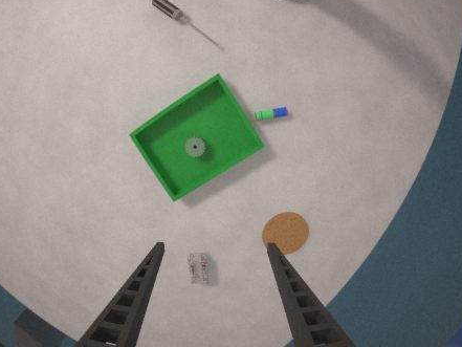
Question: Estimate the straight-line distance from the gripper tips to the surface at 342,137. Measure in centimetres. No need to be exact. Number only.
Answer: 34

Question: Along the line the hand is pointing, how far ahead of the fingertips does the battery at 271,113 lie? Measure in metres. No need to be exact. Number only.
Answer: 0.25

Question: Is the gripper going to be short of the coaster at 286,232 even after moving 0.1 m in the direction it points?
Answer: yes

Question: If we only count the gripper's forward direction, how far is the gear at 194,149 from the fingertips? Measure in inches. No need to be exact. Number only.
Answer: 10

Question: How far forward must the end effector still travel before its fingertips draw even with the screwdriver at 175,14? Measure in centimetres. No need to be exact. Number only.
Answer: 25

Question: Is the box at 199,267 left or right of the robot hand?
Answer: left

